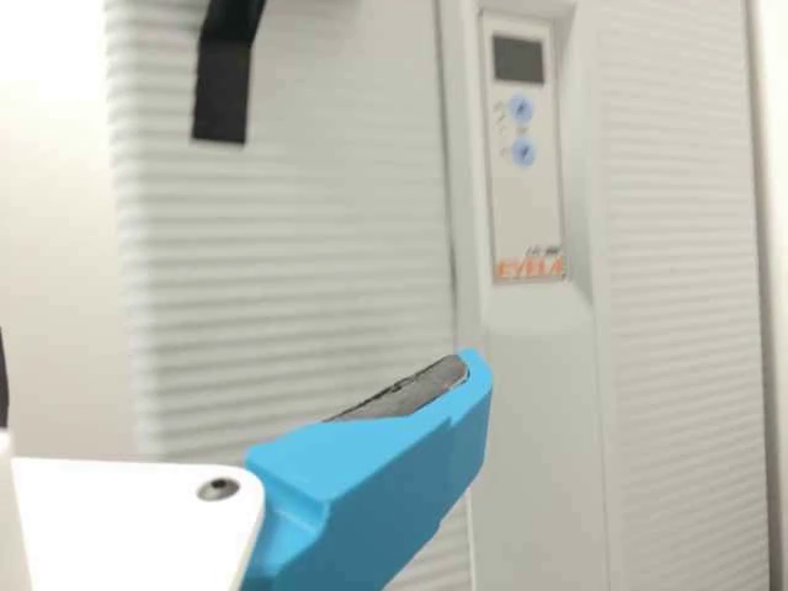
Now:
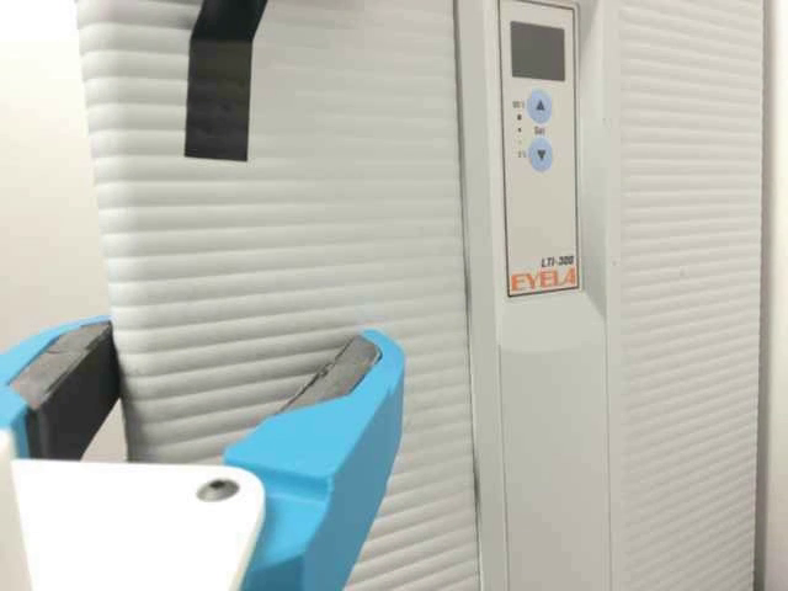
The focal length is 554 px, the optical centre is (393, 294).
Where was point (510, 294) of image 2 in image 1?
[496, 281]
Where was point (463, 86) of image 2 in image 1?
[447, 89]
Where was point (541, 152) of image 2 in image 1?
[523, 150]
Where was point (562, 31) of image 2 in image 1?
[540, 42]
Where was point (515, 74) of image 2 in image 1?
[496, 79]
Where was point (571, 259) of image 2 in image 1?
[557, 250]
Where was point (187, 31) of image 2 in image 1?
[196, 33]
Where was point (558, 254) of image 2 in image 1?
[543, 245]
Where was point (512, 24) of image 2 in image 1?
[494, 35]
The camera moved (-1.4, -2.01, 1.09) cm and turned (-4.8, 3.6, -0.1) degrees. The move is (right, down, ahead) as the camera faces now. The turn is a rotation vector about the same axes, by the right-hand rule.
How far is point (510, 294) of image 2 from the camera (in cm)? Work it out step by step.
Same point in image 1: (496, 281)
Lens distortion: small
Without the rotation = (496, 281) rotated by (4.8, -3.6, 0.1) degrees = (461, 235)
Shift in y = 235 − 294 = -59 px
Pixels from centre = 235 − 294 = -59 px
Depth = (focal length × move down − pixels from centre × move ahead) / shift = (554 × (-2.01) − (-59) × 1.09) / (-59) = (-1113.54 − (-64.31)) / (-59) = -1049.23 / (-59) = 17.8 cm
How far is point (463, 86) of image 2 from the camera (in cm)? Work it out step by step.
Same point in image 1: (447, 89)
Lens distortion: small
Without the rotation = (447, 89) rotated by (4.8, -3.6, 0.1) degrees = (414, 35)
Shift in y = 35 − 86 = -51 px
Pixels from centre = 35 − 294 = -259 px
Depth = (focal length × move down − pixels from centre × move ahead) / shift = (554 × (-2.01) − (-259) × 1.09) / (-51) = (-1113.54 − (-282.31)) / (-51) = -831.23 / (-51) = 16.3 cm
